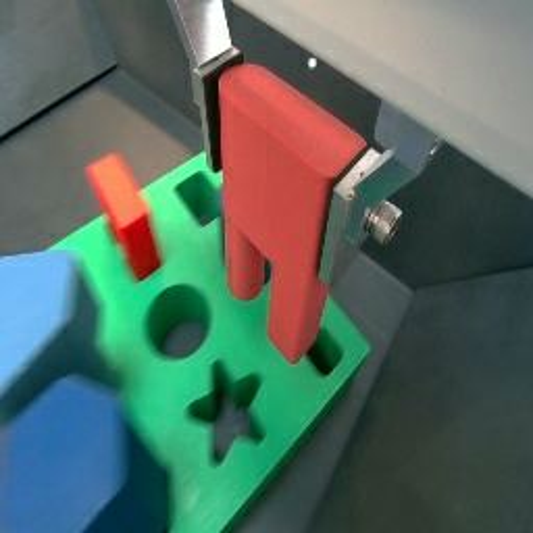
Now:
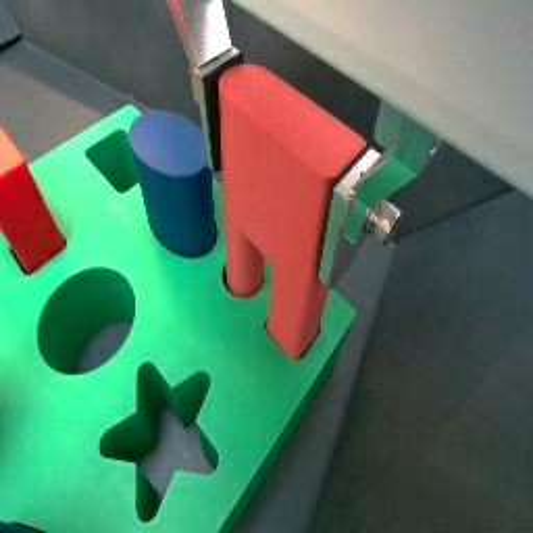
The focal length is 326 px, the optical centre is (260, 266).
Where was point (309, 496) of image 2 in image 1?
[323, 477]
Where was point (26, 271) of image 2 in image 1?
[136, 280]
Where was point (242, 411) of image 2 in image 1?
[282, 406]
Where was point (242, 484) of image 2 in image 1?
[279, 455]
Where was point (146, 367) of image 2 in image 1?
[217, 363]
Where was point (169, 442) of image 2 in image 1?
[224, 418]
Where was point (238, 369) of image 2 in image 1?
[281, 376]
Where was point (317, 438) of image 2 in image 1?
[333, 436]
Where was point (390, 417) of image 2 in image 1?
[390, 431]
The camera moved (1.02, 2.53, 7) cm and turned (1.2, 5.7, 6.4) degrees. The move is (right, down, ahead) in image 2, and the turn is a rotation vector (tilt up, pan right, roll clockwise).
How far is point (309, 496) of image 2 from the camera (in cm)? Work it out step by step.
Match in image 1: (323, 477)
Lens distortion: small, but non-square pixels can throw off triangulation
Depth by eye ≈ 19.2 cm
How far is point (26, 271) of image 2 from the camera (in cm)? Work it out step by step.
Match in image 1: (136, 280)
Lens distortion: small
With the camera's turn undone = (136, 280) rotated by (-1.2, -5.7, -6.4) degrees = (100, 304)
Shift in x = 100 - 26 = 74 px
Pixels from centre = 100 - 260 = -160 px
Depth = (focal length * move right - pixels from centre * move ahead) / shift = (326 * 1.02 - (-160) * 7) / 74 = (332.52 - (-1120)) / 74 = 1452.52 / 74 = 19.6 cm
